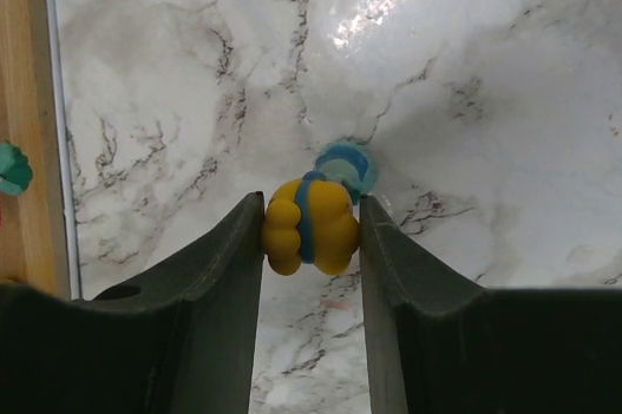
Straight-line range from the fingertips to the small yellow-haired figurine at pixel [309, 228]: 1.5 cm.
